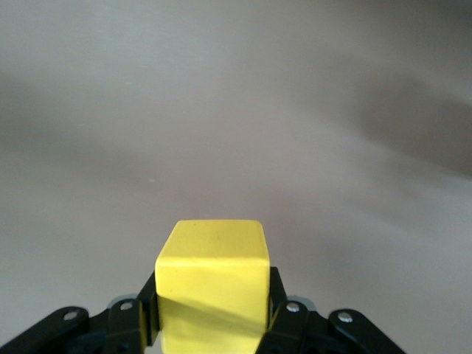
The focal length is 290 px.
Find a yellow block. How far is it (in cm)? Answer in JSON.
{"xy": [214, 267], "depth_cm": 12.0}
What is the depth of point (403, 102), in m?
0.399
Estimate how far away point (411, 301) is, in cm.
46.6
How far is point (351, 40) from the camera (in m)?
0.384
